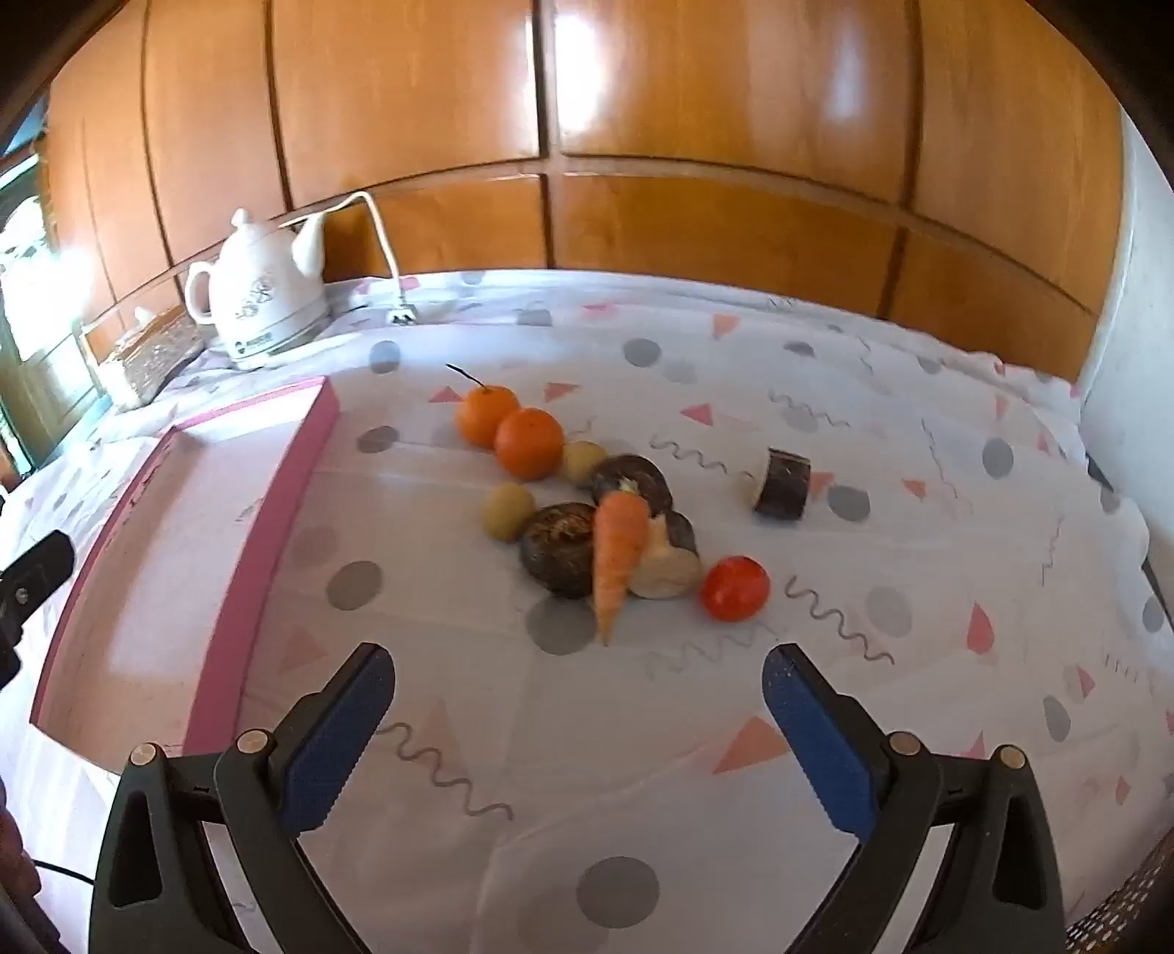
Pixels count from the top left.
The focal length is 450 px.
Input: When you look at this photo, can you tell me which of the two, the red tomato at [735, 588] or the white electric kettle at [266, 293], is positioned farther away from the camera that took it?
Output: the white electric kettle
